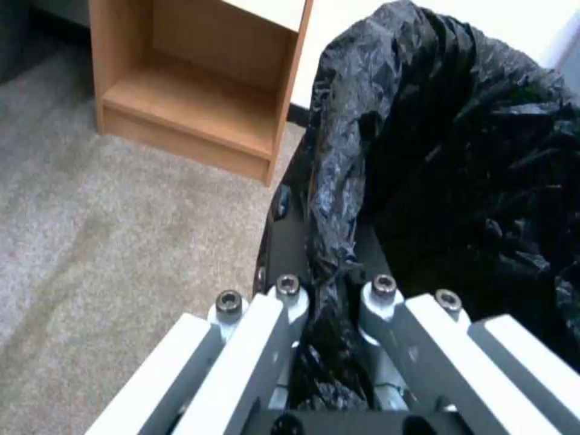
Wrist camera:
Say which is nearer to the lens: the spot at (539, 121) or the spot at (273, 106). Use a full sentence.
Looking at the spot at (539, 121) and the spot at (273, 106), the camera sits closer to the spot at (539, 121).
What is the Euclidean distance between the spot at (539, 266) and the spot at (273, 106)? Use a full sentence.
Going straight from the spot at (539, 266) to the spot at (273, 106) covers 72.8 cm.
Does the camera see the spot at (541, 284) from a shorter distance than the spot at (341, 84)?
no
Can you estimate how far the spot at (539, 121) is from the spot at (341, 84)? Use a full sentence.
A string stretched from the spot at (341, 84) to the spot at (539, 121) would measure 14.2 cm.
